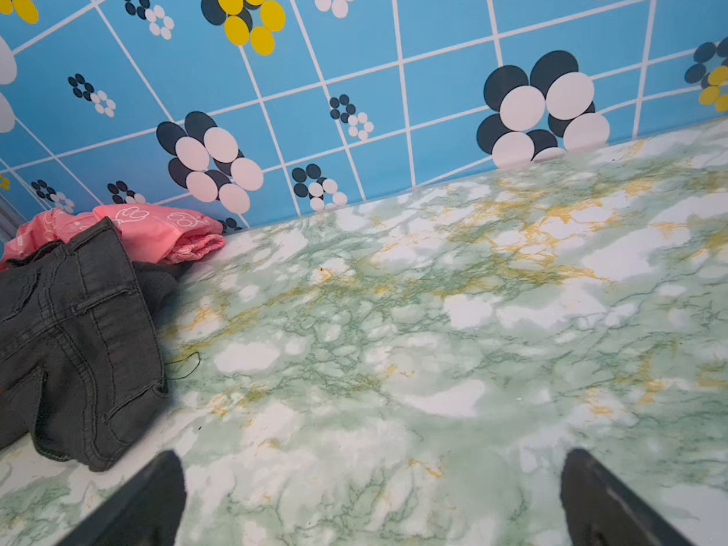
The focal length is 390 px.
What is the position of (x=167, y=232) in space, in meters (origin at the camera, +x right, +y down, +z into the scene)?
(-0.275, -0.054, 0.547)

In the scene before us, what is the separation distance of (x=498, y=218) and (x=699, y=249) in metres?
0.178

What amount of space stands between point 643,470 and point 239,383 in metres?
0.338

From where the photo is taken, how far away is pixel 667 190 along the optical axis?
383mm

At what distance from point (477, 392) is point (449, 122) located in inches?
13.99

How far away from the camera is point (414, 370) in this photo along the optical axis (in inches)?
13.49

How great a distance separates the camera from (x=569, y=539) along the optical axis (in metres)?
0.231

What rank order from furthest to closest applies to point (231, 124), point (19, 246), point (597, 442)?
point (19, 246)
point (231, 124)
point (597, 442)

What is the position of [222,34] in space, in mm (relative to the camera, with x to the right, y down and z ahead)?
(-185, -297, 497)

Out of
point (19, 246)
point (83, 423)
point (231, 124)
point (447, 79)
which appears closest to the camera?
point (83, 423)

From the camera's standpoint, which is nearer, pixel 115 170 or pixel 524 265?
pixel 524 265

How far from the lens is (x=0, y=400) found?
47.0 cm

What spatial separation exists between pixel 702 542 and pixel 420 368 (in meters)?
0.191

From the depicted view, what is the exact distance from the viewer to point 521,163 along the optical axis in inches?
21.23

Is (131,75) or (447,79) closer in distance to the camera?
(447,79)

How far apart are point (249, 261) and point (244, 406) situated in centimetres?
23.4

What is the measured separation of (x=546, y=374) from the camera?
300 millimetres

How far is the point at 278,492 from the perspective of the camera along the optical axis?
1.022ft

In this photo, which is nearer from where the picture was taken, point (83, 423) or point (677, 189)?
point (677, 189)

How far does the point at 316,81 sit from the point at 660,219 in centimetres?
42.6

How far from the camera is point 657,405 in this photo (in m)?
0.260

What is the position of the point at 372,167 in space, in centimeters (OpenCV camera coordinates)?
(1.5, -15.2, 58.5)

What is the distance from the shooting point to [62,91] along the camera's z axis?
585mm
